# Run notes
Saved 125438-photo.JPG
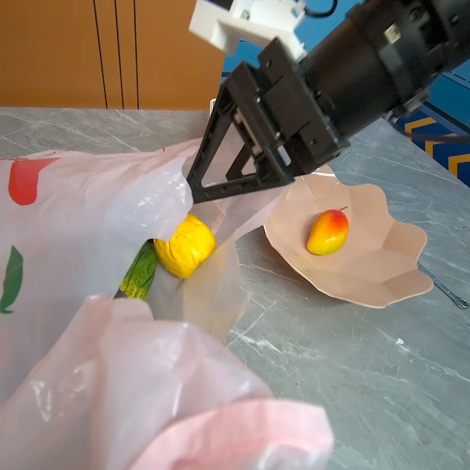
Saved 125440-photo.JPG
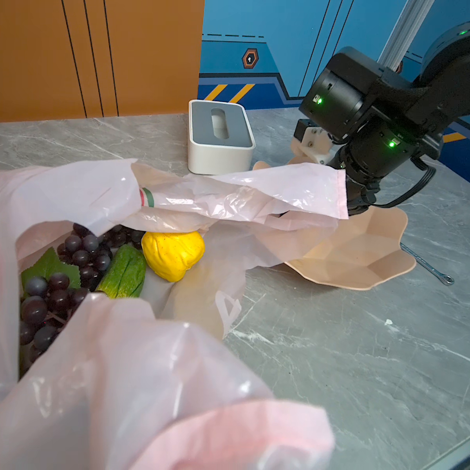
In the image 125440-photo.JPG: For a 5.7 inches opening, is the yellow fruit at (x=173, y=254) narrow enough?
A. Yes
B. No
A
